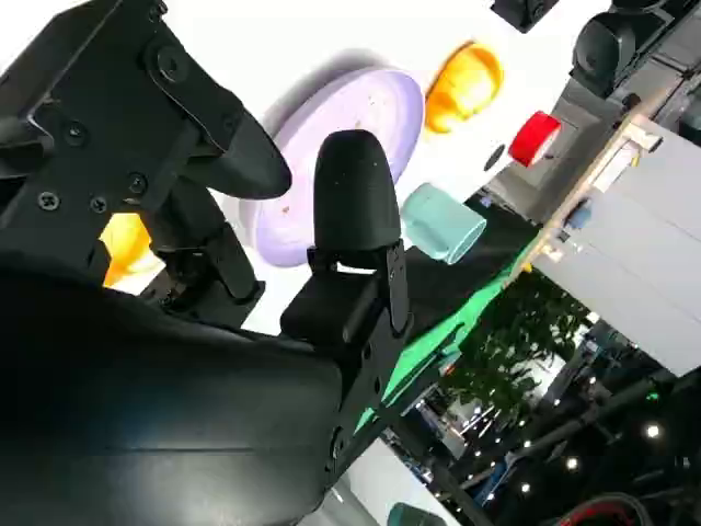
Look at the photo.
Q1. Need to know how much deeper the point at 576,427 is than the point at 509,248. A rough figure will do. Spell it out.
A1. two hundred seventy-five centimetres

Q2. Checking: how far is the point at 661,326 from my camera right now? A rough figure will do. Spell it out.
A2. two hundred eighteen centimetres

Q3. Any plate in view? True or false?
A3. true

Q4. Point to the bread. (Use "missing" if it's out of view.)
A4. missing

